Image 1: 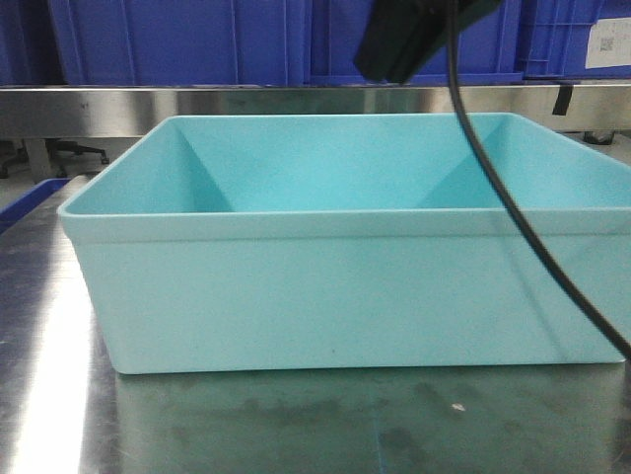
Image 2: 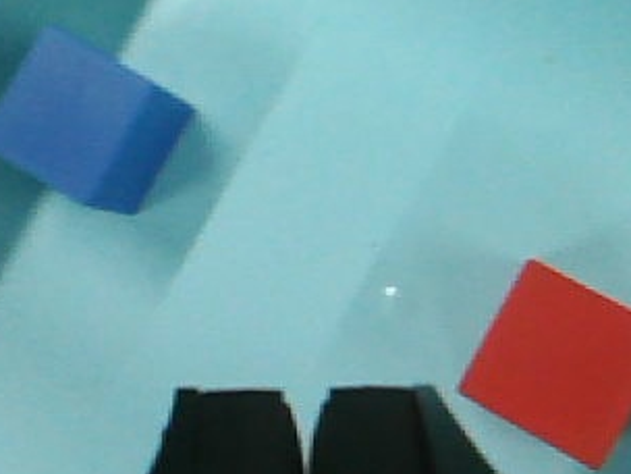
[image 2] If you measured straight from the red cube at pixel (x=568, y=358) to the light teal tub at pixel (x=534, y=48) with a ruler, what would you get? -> Around 3.8 inches.
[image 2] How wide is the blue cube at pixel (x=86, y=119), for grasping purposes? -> Around 1.9 inches.
